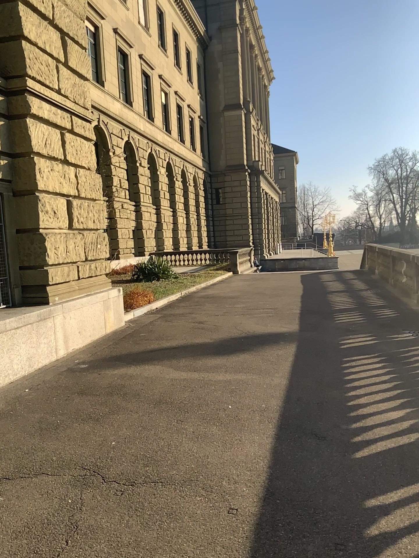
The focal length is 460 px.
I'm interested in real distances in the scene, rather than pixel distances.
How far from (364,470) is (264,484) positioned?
0.73 meters

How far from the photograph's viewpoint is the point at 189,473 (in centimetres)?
316

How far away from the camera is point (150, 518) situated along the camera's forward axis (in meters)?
2.62

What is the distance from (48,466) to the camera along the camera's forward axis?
10.8ft

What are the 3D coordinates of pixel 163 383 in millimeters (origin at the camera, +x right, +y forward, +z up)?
(-482, 4973, -1191)

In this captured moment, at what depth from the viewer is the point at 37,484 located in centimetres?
302

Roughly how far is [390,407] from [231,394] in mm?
1500

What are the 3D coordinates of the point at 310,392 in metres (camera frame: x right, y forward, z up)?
(1.03, 4.73, -1.22)

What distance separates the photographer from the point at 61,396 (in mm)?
4758

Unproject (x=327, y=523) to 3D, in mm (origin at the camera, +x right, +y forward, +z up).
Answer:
(661, 2576, -1394)

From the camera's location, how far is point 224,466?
324cm

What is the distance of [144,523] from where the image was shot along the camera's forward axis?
2584mm

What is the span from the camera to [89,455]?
3.40 metres

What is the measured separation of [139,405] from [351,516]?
2.24 m

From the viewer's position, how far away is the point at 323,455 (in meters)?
3.39
